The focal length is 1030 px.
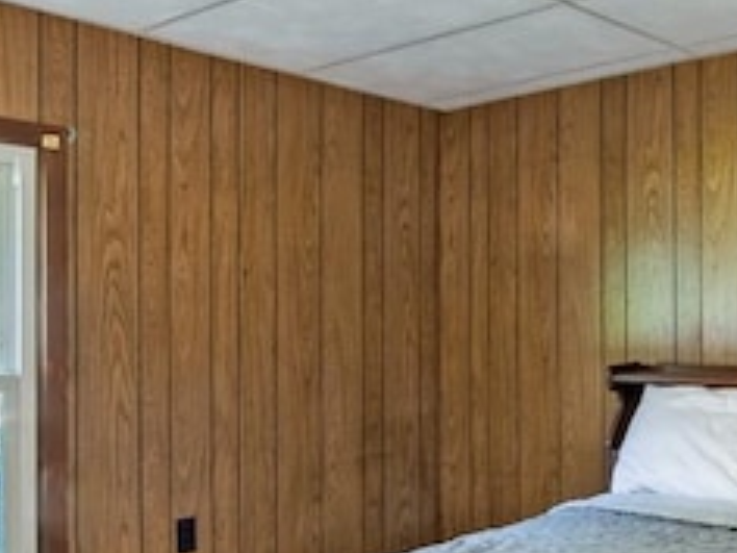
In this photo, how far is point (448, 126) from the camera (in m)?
4.40

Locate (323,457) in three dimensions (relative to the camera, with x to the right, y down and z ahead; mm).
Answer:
(-163, 686, 3910)

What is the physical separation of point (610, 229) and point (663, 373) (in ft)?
2.03

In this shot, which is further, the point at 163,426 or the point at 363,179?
the point at 363,179

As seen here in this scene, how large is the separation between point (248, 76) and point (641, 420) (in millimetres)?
1798

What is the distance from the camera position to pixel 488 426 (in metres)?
4.12

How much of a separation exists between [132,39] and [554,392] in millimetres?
1881

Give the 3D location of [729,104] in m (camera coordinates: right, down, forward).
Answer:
(1.21, -0.57, 3.44)

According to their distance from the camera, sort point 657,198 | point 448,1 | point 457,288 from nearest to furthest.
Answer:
1. point 448,1
2. point 657,198
3. point 457,288

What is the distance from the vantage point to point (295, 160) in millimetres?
3926

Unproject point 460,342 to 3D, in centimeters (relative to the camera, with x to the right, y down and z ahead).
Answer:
(39, 27, 426)

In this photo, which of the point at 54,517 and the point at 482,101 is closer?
the point at 54,517

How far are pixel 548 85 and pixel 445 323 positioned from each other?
3.42 feet

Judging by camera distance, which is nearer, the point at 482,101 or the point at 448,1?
the point at 448,1

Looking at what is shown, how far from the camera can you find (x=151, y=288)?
3.49 metres

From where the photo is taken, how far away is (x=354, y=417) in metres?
4.03

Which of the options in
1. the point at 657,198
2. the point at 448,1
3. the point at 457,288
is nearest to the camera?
the point at 448,1

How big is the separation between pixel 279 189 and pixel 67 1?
0.94 metres

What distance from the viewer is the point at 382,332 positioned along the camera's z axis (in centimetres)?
415

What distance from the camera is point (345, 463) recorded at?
3978mm

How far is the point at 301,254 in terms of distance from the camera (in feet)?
12.8

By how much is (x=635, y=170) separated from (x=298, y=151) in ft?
4.01

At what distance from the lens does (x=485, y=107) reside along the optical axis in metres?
4.26
